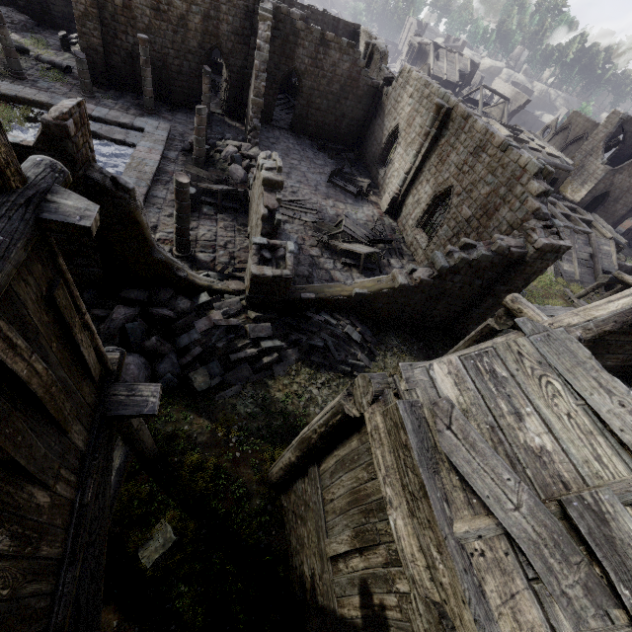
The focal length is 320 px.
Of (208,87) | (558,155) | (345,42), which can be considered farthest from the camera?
(558,155)

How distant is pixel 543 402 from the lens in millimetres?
3643

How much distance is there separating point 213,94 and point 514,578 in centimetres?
3279

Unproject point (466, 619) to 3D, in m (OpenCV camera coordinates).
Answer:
(1.32, 2.66, 2.76)

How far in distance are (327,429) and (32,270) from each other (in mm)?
4267

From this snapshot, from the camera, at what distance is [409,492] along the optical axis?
355 cm

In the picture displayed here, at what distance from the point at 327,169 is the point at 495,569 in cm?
2408

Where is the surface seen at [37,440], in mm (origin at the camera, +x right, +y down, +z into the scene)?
(-2162, 968, 2449)

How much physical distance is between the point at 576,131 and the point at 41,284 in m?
59.1

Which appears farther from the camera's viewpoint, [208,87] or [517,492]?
[208,87]

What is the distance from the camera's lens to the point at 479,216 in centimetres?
1420

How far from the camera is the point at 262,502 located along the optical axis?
7707 millimetres

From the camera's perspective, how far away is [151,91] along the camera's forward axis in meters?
19.8

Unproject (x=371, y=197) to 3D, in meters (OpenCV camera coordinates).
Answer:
(3.89, -8.22, 22.02)

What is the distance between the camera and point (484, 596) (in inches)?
111

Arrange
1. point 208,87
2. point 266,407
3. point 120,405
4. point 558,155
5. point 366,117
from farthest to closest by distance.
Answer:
point 558,155 → point 366,117 → point 208,87 → point 266,407 → point 120,405

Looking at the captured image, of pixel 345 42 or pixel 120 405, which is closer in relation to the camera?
pixel 120 405

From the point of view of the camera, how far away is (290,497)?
23.7 ft

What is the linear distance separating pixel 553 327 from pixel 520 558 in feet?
9.16

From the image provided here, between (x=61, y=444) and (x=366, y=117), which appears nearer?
(x=61, y=444)

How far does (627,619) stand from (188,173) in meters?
19.8

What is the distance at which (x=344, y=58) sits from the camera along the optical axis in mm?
22469

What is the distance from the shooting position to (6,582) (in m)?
2.15
